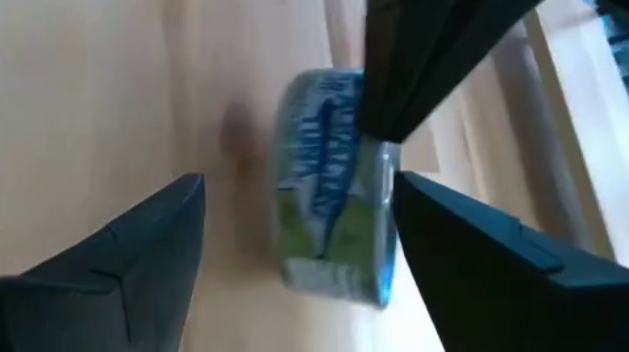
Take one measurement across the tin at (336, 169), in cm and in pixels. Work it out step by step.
Actual span ~ 6.8 cm
Edge pixels: (332, 296), (340, 70)
Apparent span = sqrt((340 - 332)**2 + (296 - 70)**2) = 226 px
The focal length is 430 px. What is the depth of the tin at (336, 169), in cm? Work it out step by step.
Depth = focal length * actual span / apparent span = 430 * 6.8 / 226 = 12.9 cm
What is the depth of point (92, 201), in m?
0.137
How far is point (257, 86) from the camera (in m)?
0.194
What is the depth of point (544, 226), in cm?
33.6
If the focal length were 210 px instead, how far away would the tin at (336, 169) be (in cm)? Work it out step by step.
Depth = focal length * actual span / apparent span = 210 * 6.8 / 226 = 6.3 cm
